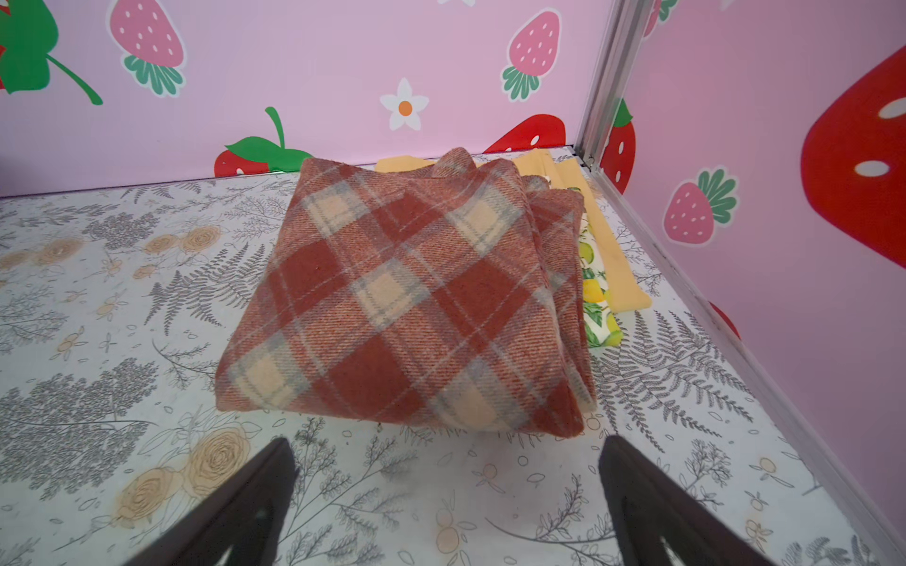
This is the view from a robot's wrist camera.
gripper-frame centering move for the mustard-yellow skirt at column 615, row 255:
right 16.7 centimetres, down 3.5 centimetres
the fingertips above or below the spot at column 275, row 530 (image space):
above
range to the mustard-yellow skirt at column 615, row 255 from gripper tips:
28.0 centimetres
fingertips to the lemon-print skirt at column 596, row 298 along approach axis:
14.8 centimetres
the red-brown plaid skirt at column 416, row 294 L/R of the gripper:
left
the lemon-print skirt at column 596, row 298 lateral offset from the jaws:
right 11.7 centimetres
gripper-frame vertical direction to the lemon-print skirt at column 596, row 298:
down
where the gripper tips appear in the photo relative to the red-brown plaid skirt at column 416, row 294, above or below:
below
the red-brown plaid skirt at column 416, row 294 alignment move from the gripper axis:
left 1.9 centimetres, down 2.1 centimetres
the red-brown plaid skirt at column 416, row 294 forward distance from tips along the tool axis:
12.8 centimetres
